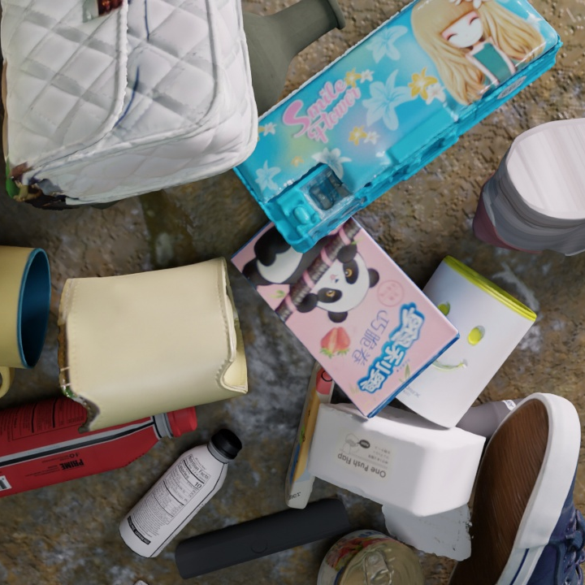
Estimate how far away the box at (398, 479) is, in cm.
58.7
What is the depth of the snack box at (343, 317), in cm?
53.2
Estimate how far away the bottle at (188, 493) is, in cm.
59.1
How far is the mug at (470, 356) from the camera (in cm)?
57.1
